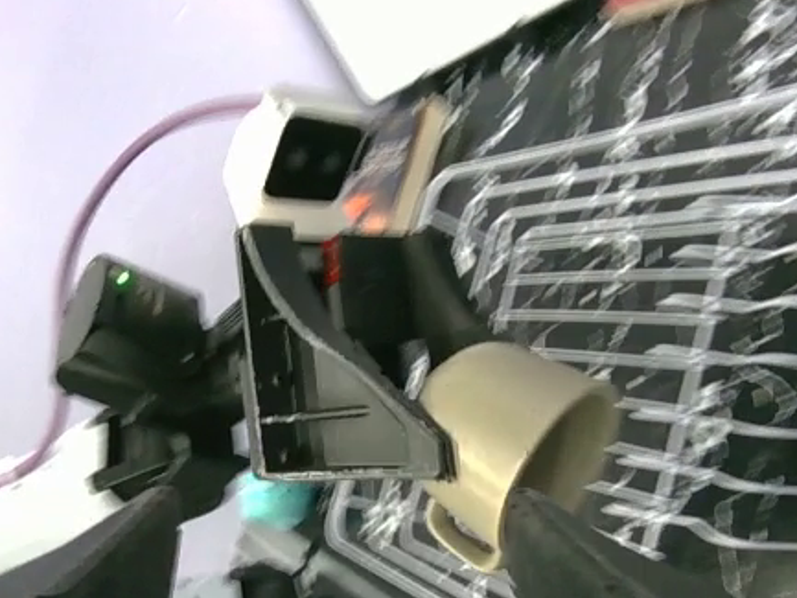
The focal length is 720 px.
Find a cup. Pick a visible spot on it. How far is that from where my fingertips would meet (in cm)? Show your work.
Where the fingertips would meet: at (337, 501), depth ≈ 14.9 cm
Cup: at (529, 422), depth ≈ 22.0 cm
Ahead = object depth - fingertip depth = 22.0 - 14.9 = 7.1 cm
Right of the fingertips ≈ 5.8 cm
Down from the fingertips ≈ -1.5 cm
Straight-line distance = √(ahead² + right² + down²) = √(7.1² + 5.8² + (-1.5)²) = 9.3 cm
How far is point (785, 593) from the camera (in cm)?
39.1
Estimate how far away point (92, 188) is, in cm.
79.4
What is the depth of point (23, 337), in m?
0.784
